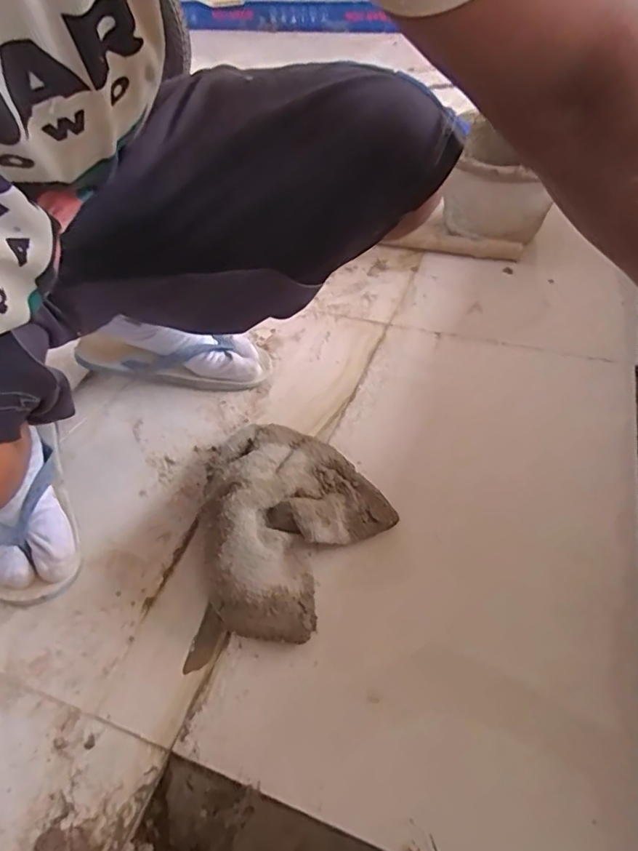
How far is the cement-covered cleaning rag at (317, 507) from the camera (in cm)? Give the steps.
Edge pixels: (291, 428), (291, 643)
Physical span ~ 21.2 cm
Span in pixels = 643 - 428 = 215 px
Focal length ~ 530 px
Distance = focal length * physical span / span in pixels = 530 * 21.2 / 215 = 52.3 cm
